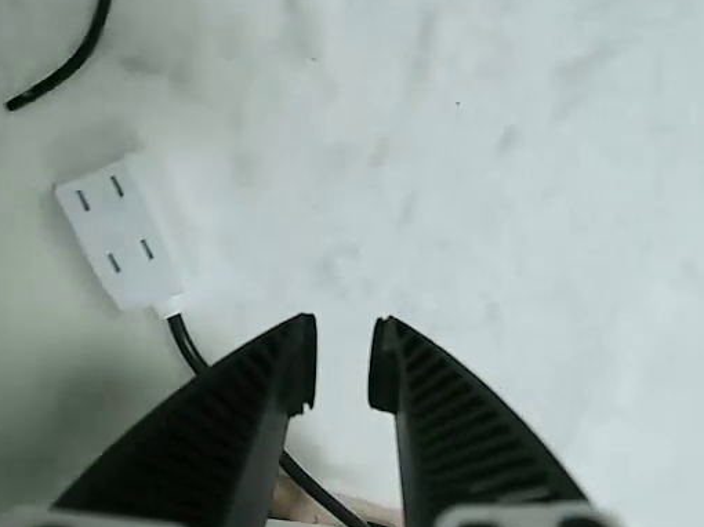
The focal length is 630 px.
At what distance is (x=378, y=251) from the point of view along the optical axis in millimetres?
221

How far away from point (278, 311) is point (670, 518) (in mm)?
170

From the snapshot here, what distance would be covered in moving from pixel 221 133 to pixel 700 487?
221 millimetres

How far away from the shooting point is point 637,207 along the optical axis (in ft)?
0.720

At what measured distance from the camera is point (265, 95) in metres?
0.208

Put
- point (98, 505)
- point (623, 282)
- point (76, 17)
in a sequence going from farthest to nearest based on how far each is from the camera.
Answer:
point (623, 282) → point (76, 17) → point (98, 505)

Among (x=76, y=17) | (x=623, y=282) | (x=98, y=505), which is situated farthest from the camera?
(x=623, y=282)

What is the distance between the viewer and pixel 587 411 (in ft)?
0.771

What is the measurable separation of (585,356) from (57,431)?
19.5cm

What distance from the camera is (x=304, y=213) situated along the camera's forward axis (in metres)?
0.217

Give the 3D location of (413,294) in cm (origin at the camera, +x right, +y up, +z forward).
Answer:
(2.2, -1.1, 22.4)

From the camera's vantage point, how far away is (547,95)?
0.210 metres

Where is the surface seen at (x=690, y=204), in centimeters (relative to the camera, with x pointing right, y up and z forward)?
(11.7, 2.0, 22.0)

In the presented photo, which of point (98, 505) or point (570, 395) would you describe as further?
point (570, 395)

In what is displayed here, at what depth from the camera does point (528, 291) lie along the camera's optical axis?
0.739 ft

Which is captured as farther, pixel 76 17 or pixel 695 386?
pixel 695 386

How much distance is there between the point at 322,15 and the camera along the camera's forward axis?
20.3 cm

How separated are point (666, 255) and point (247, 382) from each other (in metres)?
0.172

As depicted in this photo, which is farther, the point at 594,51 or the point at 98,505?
the point at 594,51

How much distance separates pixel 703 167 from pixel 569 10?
2.79 inches

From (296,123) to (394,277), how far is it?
6.4cm

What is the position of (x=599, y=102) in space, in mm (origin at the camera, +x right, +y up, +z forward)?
(83, 54, 211)

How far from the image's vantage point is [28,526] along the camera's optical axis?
74 millimetres
